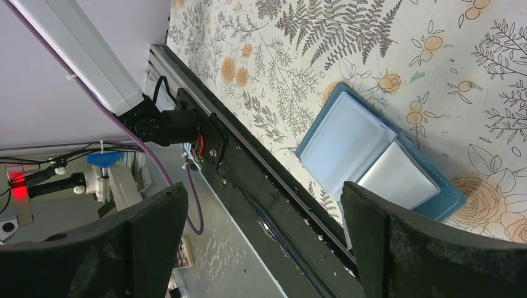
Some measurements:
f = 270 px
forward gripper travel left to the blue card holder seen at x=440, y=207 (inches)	0.6
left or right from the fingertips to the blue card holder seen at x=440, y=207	right
